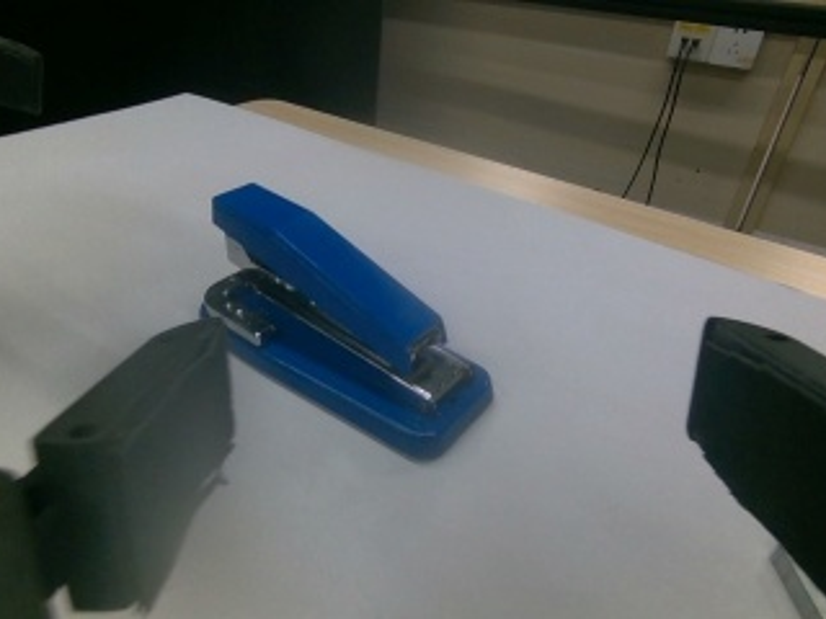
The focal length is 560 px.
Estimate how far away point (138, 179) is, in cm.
38.8
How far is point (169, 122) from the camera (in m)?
0.487
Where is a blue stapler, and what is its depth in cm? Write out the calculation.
Pixel: (329, 323)
Opposite edges: (285, 384), (377, 269)
Apparent size = √((377 - 285)² + (384 - 269)²) = 147 px
Physical size ≈ 5.9 cm
Depth = focal length · physical size / apparent size = 560 · 5.9 / 147 = 22.5 cm
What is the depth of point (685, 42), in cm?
117.9
